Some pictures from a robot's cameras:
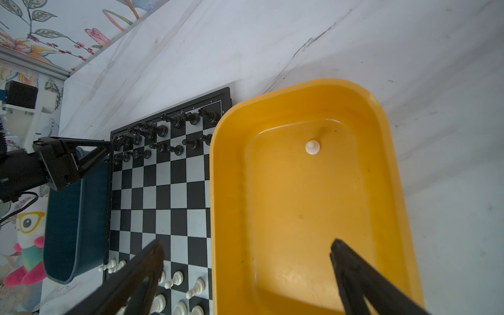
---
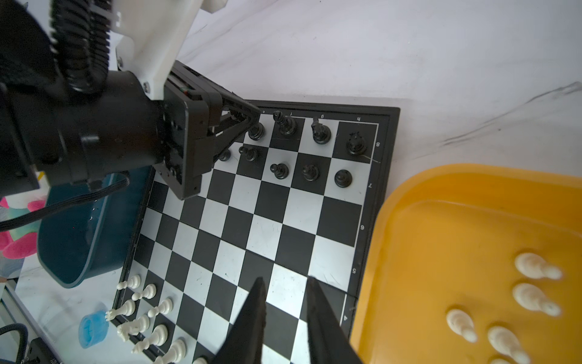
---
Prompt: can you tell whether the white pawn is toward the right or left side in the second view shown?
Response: right

